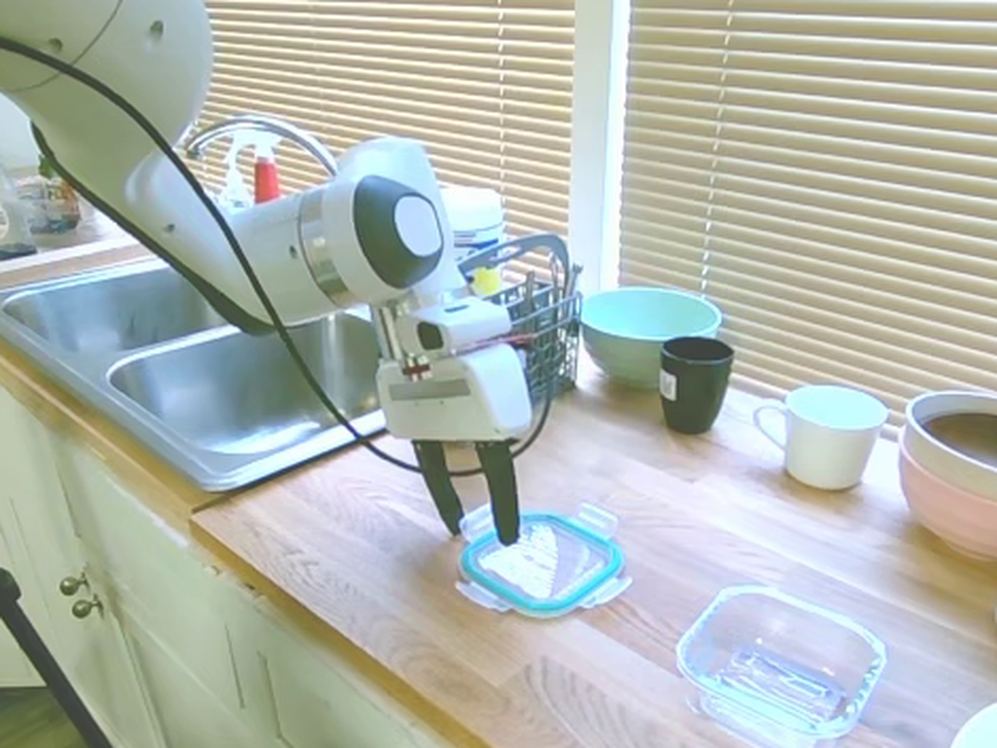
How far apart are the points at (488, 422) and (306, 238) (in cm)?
19.5
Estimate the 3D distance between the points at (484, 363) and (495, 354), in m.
0.013
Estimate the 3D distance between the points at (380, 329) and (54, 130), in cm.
30.7
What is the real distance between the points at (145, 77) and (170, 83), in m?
0.014
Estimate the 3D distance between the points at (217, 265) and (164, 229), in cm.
5.7
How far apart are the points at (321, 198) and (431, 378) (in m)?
0.185
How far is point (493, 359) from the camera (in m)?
0.662
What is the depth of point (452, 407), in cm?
70.7
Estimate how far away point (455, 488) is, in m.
0.801
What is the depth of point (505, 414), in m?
0.663
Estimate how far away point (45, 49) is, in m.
0.375
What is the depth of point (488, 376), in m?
0.657
